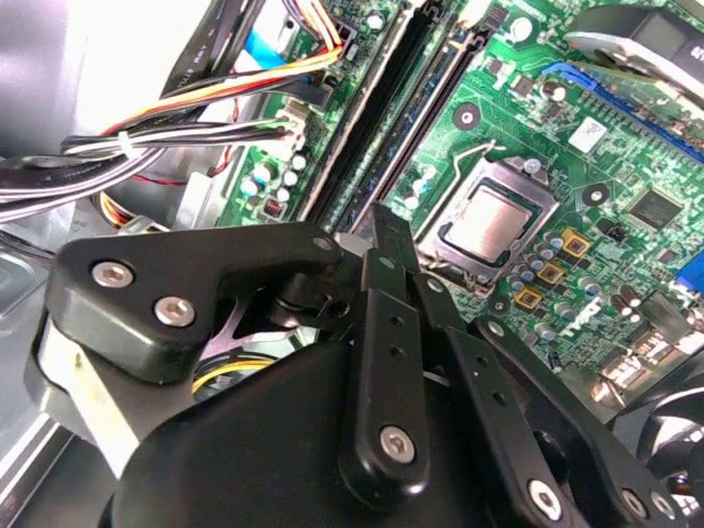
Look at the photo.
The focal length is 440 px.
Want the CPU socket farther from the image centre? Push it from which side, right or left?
left
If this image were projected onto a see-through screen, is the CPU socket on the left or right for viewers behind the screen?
left
